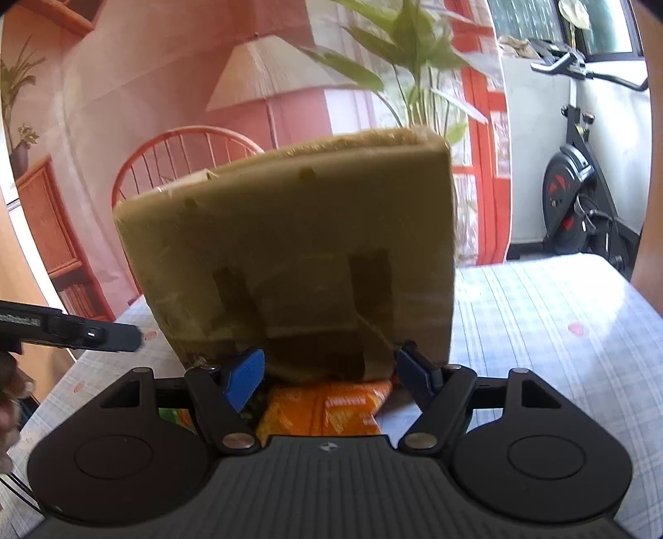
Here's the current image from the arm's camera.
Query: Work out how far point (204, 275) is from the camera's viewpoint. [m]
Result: 0.242
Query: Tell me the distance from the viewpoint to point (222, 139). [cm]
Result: 52.2
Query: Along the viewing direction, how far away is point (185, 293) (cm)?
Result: 25.8
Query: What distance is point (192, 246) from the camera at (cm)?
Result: 22.9
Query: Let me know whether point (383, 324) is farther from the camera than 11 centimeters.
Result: Yep
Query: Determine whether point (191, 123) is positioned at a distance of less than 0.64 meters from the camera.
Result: Yep
